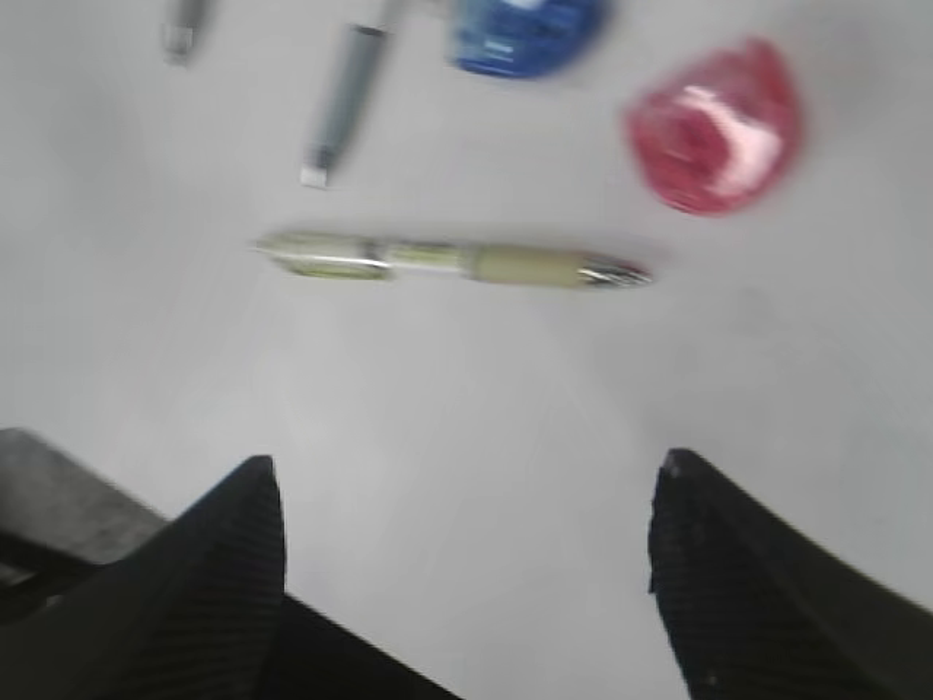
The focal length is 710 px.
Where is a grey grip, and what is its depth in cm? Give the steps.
Location: (368, 40)
Edge pixels: (331, 157), (370, 28)
Size in the image = √((370 - 331)² + (157 - 28)²) = 135 px
Physical size ≈ 4.3 cm
Depth = focal length × physical size / size in the image = 710 × 4.3 / 135 = 22.6 cm
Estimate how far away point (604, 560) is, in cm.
23.9
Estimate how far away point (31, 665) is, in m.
0.064
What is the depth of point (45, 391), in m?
0.370
